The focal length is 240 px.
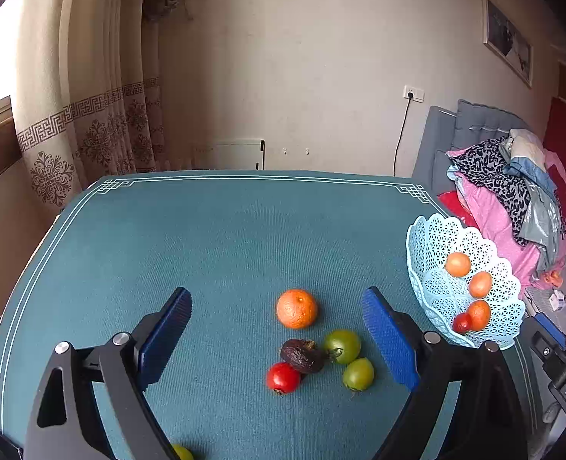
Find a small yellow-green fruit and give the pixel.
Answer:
(183, 455)

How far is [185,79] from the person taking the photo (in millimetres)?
1003

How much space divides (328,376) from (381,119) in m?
1.522

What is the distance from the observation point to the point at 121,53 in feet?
1.754

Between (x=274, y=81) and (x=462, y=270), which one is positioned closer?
(x=462, y=270)

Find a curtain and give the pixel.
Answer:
(86, 110)

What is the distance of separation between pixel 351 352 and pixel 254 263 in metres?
0.156

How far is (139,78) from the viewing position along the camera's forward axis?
667 mm

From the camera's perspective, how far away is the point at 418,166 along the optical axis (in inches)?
58.15

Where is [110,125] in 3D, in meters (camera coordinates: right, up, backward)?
(-0.551, 0.336, -0.545)

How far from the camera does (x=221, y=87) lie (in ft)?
3.526

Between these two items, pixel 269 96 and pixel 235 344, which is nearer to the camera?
pixel 235 344

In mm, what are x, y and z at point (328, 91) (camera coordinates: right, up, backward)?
(266, 792, -1162)

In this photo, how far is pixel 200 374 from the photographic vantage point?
0.573ft

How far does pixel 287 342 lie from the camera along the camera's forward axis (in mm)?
182

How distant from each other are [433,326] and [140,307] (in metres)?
0.342

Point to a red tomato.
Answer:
(283,378)

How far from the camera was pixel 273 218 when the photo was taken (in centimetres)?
35.4

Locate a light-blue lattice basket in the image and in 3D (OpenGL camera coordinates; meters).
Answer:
[430,251], at (0.217, -0.033, -0.297)

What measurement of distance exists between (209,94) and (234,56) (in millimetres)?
253

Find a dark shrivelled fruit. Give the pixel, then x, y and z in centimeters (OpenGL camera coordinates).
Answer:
(303,356), at (1.7, -10.0, -16.7)

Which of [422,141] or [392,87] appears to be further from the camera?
[422,141]
